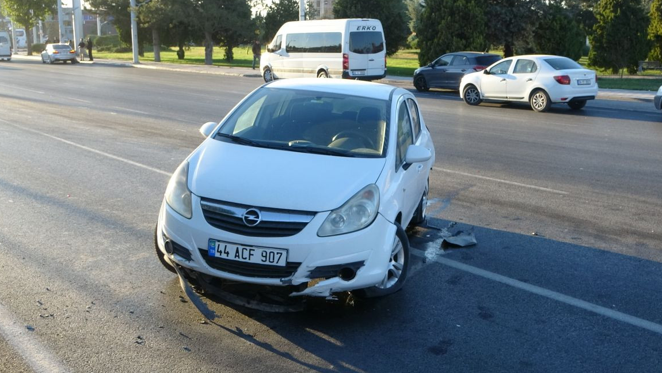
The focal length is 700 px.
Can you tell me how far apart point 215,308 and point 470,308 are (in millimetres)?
1838

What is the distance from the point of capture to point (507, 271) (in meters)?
5.89

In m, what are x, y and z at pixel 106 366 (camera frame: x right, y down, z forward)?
(-1.30, 1.04, 4.07)

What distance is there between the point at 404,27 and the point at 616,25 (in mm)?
20239

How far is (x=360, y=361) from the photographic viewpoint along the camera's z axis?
4210 millimetres

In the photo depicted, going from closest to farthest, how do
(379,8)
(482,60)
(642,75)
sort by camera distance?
(482,60), (642,75), (379,8)

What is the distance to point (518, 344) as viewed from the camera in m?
4.46

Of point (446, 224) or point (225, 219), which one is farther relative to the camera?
point (446, 224)

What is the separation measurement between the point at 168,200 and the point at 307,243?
3.97 ft

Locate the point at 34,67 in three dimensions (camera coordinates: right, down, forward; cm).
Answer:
(-1895, -759, 4519)

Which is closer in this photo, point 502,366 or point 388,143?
point 502,366

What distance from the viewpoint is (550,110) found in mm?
19906

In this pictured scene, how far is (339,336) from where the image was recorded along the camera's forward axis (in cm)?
457

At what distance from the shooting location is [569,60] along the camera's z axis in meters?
19.8

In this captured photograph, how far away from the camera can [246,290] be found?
15.9 feet

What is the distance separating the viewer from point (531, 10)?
3711cm

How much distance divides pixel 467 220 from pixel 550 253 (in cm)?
130

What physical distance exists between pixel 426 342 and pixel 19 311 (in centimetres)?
280

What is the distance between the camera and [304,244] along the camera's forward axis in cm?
447

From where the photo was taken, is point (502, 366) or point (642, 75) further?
point (642, 75)

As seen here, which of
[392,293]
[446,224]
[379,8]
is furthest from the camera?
[379,8]

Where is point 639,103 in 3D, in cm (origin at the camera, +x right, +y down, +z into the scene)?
(959, -257, 2155)

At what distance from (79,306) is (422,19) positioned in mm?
33111
